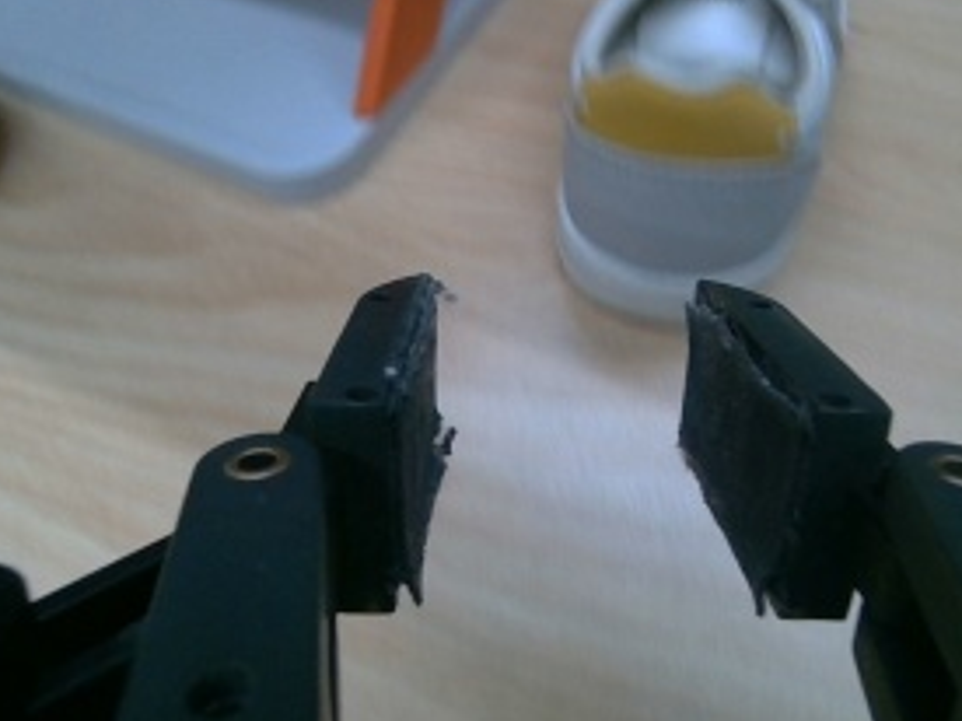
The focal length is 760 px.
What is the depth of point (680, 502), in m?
0.173
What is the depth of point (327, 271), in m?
0.211
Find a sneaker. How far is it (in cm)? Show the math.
Position in the image: (715, 29)
Edge pixels: (571, 67), (825, 120)
Size in the image = √((825 − 571)² + (120 − 67)²) = 259 px
Real size ≈ 5.7 cm
Distance = focal length × real size ÷ size in the image = 760 × 5.7 ÷ 259 = 16.7 cm
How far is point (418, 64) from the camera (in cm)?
23.4
